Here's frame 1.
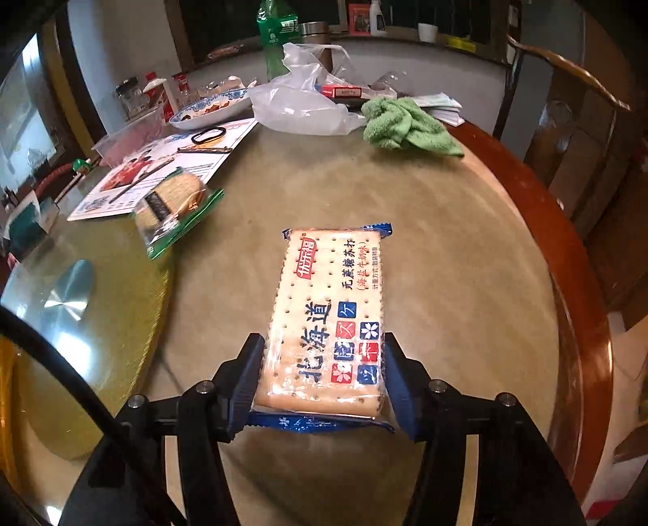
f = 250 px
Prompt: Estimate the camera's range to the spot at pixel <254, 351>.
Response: Depth: 10.1 centimetres.

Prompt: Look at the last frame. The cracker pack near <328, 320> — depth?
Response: It's roughly 11.8 centimetres from the lens.

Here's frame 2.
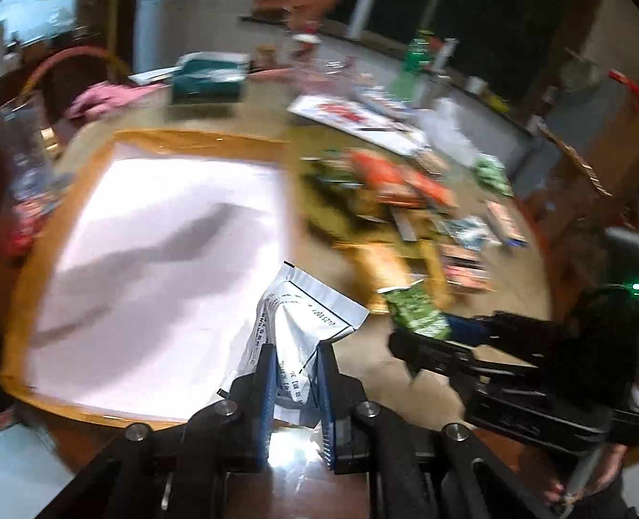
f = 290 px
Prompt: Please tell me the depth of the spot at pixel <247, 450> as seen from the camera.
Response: It's about 6.2 centimetres away.

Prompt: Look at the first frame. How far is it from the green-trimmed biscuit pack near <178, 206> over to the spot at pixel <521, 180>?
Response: The distance is about 39.2 centimetres.

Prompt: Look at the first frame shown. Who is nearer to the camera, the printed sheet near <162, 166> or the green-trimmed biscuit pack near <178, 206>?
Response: The green-trimmed biscuit pack is closer.

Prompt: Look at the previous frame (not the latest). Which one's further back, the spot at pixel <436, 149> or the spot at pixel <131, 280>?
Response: The spot at pixel <436, 149> is more distant.

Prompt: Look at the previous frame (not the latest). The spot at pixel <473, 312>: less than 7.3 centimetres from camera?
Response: no

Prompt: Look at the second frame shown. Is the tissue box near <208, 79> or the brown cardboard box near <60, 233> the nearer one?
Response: The brown cardboard box sits closer.

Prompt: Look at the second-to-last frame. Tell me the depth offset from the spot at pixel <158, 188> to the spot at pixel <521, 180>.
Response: Around 3.2 centimetres deeper.

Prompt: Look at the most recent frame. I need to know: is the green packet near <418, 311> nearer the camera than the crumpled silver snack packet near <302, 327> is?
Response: no

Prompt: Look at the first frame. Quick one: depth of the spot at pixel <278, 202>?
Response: Its depth is about 22.6 centimetres.

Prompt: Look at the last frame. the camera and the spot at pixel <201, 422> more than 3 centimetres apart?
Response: yes

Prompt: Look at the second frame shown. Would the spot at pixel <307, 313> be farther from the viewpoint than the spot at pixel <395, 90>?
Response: no

